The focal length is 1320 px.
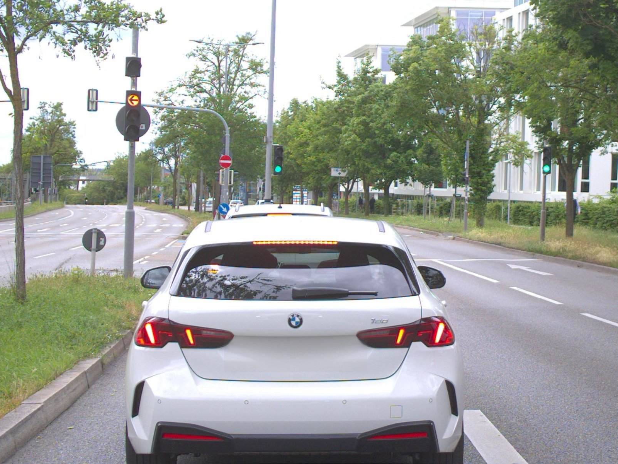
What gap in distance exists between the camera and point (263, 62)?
77629 mm

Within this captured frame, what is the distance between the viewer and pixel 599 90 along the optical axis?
129ft

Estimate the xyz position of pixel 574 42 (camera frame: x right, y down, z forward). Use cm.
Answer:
(672, -474, 3332)

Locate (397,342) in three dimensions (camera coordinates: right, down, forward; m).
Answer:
(0.44, 0.54, 6.53)

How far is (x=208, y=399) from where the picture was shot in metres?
6.50

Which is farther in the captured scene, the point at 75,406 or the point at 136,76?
the point at 136,76

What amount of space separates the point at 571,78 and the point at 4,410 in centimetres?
3252

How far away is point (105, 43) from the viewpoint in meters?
15.0

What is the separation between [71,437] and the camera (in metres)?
8.81

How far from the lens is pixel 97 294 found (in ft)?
59.2

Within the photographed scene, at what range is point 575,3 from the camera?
31.4 m

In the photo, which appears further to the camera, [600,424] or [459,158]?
[459,158]

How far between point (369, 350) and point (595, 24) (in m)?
27.0

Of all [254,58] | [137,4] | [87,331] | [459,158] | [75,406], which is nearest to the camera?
[75,406]

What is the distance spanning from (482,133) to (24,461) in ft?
189

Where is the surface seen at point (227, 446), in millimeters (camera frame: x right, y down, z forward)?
(-393, 1028, 6404)

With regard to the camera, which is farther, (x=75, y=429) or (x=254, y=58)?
(x=254, y=58)

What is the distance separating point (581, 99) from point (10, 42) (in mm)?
25284

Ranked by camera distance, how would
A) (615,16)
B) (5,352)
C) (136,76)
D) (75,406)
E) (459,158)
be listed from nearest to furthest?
1. (75,406)
2. (5,352)
3. (136,76)
4. (615,16)
5. (459,158)

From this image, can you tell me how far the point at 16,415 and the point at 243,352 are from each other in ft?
9.86

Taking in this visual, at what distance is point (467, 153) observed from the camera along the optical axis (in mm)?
67518

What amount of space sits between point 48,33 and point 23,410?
7503 mm

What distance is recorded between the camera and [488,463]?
26.2 ft
